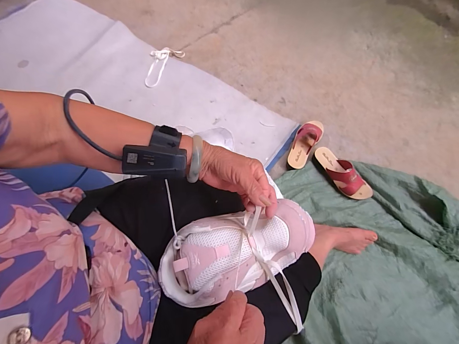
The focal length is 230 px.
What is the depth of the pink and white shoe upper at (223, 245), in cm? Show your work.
Edge pixels: (158, 280), (312, 219)
Actual size ≈ 26.2 cm
Size in pixels = √((312 − 158)² + (280 − 219)²) = 166 px
Depth = focal length × actual size / size in pixels = 230 × 26.2 / 166 = 36.3 cm
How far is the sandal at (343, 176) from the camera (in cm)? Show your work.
Edge pixels: (321, 147), (363, 199)
Actual size ≈ 23.3 cm
Size in pixels = √((363 − 321)² + (199 − 147)²) = 67 px
Depth = focal length × actual size / size in pixels = 230 × 23.3 / 67 = 80.0 cm
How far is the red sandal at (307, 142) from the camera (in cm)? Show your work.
Edge pixels: (318, 121), (290, 167)
Actual size ≈ 20.0 cm
Size in pixels = √((318 − 290)² + (167 − 121)²) = 54 px
Depth = focal length × actual size / size in pixels = 230 × 20.0 / 54 = 85.2 cm
